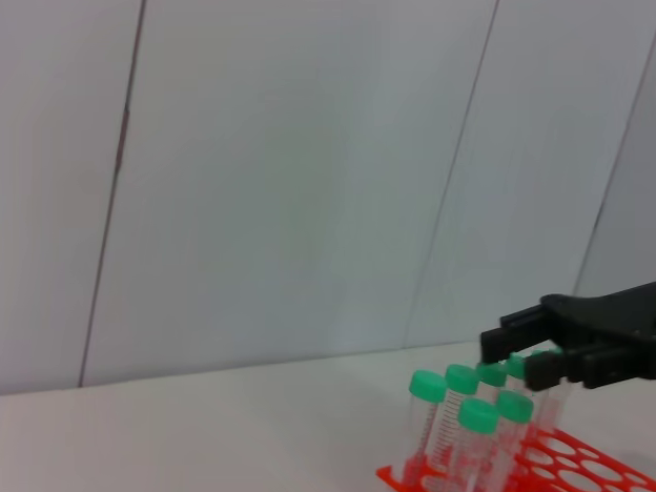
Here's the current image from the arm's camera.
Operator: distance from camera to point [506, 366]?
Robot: 44 cm
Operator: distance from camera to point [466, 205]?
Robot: 78 cm
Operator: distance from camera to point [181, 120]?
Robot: 51 cm
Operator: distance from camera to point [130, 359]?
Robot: 55 cm
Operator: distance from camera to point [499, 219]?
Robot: 83 cm
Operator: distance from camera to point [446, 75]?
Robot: 69 cm
